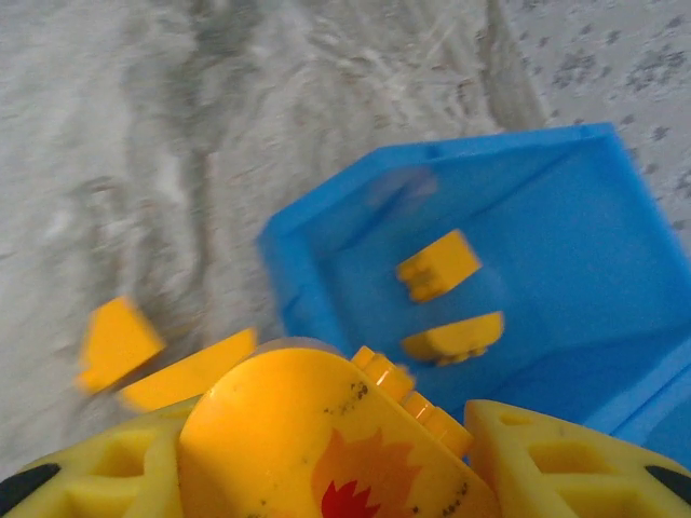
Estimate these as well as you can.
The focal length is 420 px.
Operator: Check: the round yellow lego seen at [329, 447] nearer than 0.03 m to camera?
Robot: Nope
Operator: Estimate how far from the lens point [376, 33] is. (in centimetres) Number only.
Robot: 39.2
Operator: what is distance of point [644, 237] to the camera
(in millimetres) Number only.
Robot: 278
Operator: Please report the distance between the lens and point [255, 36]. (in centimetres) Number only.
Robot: 32.7
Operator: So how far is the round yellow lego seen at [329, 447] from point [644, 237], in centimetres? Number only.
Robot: 29.2
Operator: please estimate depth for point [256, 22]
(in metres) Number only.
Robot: 0.333
